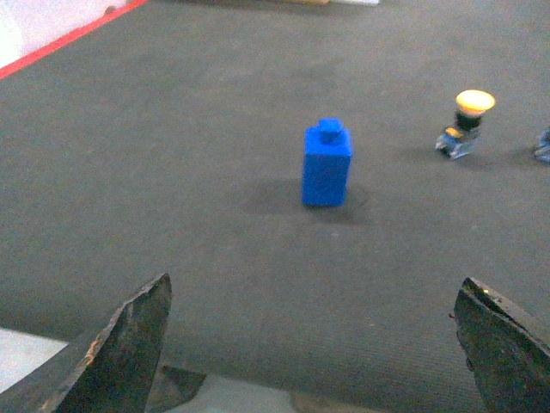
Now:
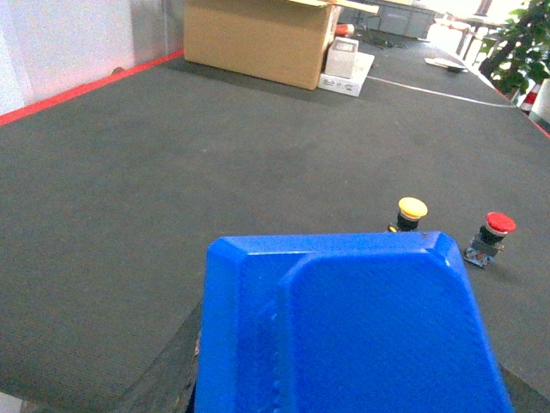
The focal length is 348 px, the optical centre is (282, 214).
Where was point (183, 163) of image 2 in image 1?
[201, 94]
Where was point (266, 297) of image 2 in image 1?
moved
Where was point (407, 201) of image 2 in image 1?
[468, 95]
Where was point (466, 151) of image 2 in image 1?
[512, 46]
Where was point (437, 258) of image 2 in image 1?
moved
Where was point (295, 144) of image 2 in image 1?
[318, 61]
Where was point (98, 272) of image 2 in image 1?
[133, 212]
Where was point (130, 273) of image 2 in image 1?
[167, 209]
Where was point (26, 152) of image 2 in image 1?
[31, 103]
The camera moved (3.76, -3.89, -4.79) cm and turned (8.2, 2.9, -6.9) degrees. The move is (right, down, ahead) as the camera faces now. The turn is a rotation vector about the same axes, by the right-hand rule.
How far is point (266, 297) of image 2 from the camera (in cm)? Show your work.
Same point in image 1: it moved, so can't triangulate
Depth ≈ 6.3 cm
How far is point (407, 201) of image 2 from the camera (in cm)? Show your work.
Same point in image 1: (468, 95)
Lens distortion: small
Corrected for the turn = (468, 95) rotated by (-8.2, -2.9, 6.9) degrees = (450, 171)
Shift in x = 450 - 407 = 43 px
Pixels from centre = 450 - 282 = 168 px
Depth = (focal length × move right - pixels from centre × move ahead) / shift = (348 × 3.76 - 168 × (-4.79)) / 43 = (1308.48 - (-804.72)) / 43 = 2113.2 / 43 = 49.1 cm
